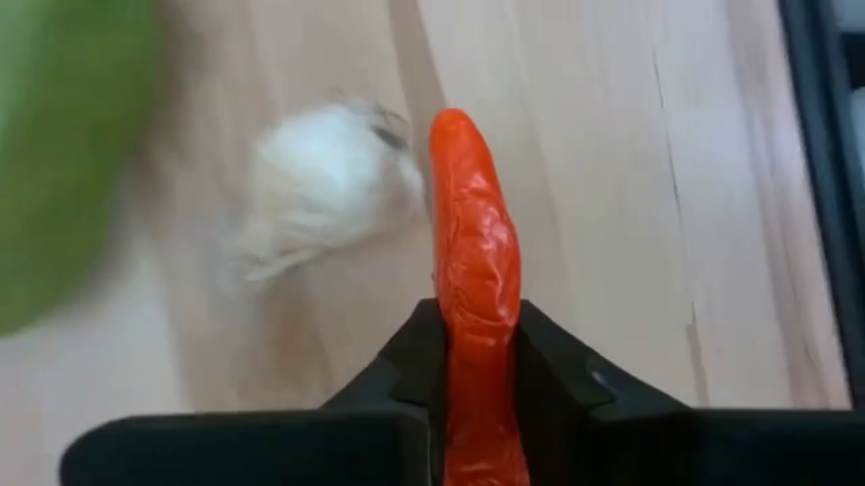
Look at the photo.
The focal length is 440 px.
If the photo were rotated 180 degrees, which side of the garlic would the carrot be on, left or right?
left
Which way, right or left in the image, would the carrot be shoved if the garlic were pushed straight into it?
right
